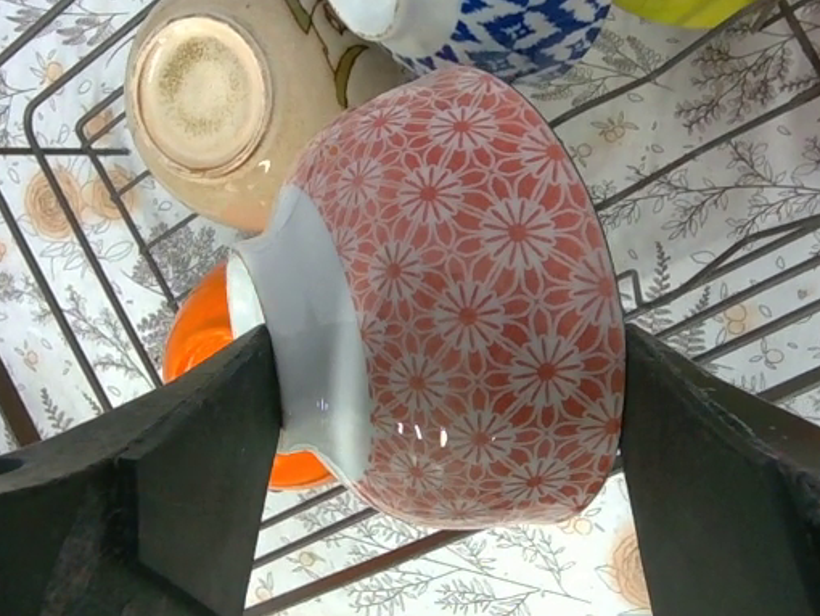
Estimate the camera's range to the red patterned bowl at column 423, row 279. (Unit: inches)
Roughly 5.1 in.
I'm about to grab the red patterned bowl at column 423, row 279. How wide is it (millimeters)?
Roughly 69 mm.
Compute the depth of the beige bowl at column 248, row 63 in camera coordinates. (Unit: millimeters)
Roughly 245 mm.
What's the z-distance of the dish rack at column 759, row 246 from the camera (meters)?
Roughly 0.290 m.
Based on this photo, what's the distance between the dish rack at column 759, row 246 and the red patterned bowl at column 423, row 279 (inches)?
Roughly 8.2 in.
